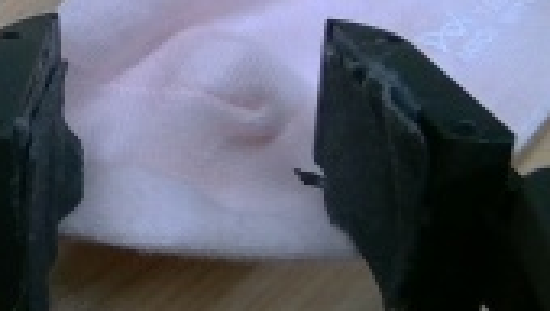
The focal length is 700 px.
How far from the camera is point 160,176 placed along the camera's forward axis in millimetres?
95

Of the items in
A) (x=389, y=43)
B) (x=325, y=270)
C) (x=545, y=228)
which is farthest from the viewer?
(x=325, y=270)

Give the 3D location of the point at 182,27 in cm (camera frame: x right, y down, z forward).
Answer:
(-1.4, -2.0, 10.7)

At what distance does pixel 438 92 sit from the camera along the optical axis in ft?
0.262

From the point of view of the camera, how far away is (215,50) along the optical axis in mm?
102

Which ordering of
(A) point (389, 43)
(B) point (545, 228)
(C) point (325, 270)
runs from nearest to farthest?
(B) point (545, 228)
(A) point (389, 43)
(C) point (325, 270)

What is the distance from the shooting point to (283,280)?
11.2 cm

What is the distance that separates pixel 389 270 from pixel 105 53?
4.7 cm

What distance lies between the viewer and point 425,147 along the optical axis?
0.074m

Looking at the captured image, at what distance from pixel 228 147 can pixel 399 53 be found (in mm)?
26

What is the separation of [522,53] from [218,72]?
6.8 centimetres

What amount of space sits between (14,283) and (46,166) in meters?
0.014

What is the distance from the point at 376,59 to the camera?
86 mm

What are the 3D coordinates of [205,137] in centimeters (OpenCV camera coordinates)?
(-1.0, -0.2, 9.7)

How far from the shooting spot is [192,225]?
106 millimetres

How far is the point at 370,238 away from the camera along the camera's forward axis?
0.286 feet

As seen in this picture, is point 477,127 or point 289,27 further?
point 289,27

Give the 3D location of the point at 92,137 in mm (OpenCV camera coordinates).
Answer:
(-25, -2, 94)

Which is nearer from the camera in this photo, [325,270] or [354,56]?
[354,56]

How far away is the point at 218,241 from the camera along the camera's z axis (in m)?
0.106

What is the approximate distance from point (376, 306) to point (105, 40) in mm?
57

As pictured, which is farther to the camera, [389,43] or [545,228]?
[389,43]
